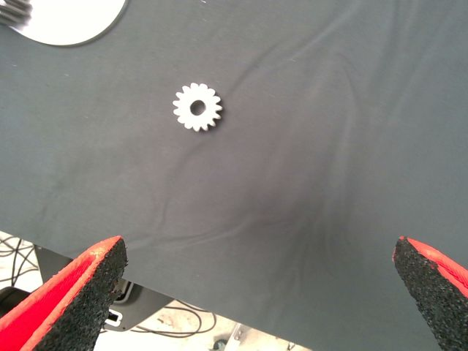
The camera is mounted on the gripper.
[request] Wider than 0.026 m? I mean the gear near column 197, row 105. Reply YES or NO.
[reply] YES
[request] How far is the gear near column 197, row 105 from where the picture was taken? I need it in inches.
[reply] 10.3 in
